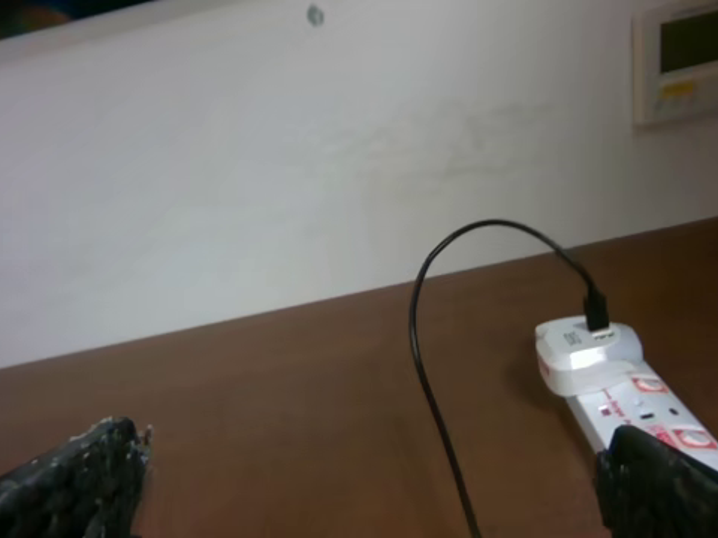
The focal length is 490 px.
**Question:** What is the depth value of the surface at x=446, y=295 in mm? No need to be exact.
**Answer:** 586 mm.

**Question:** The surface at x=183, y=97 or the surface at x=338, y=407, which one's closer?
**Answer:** The surface at x=338, y=407.

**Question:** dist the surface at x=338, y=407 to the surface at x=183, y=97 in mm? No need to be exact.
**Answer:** 388 mm.

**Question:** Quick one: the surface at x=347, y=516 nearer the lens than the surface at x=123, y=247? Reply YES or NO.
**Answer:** YES.

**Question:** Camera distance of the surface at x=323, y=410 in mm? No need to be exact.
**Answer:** 439 mm.

